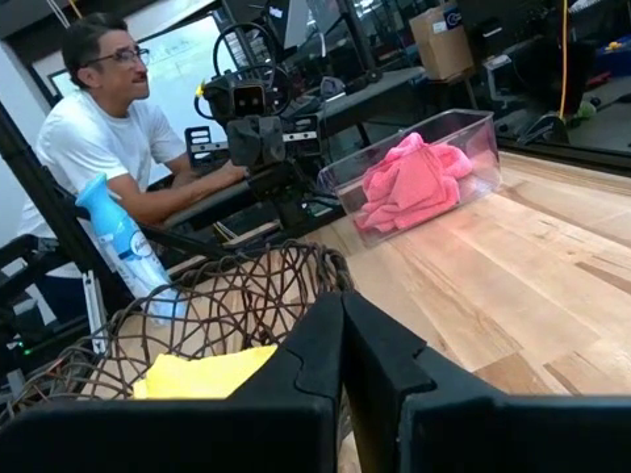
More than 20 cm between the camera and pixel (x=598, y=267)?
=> yes
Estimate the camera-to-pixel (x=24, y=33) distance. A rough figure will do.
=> Roughly 322 cm from the viewpoint.
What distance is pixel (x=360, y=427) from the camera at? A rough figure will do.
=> Estimated at 8 cm.
